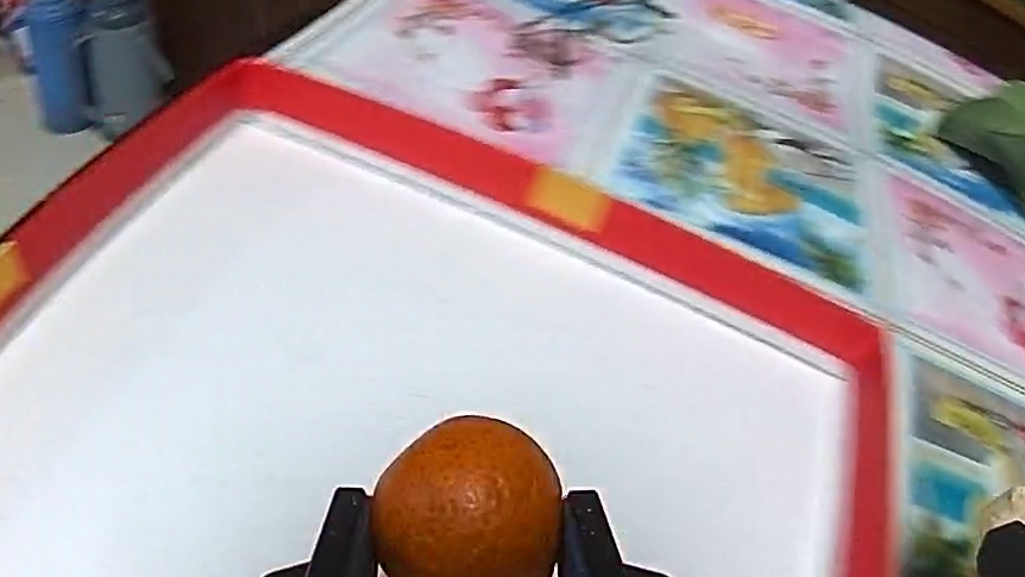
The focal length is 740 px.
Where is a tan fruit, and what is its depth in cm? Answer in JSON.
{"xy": [464, 512], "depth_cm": 10.6}
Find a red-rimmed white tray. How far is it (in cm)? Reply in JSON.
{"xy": [68, 474], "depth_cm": 16.7}
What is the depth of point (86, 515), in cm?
16.1
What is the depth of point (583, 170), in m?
0.304
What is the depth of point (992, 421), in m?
0.244
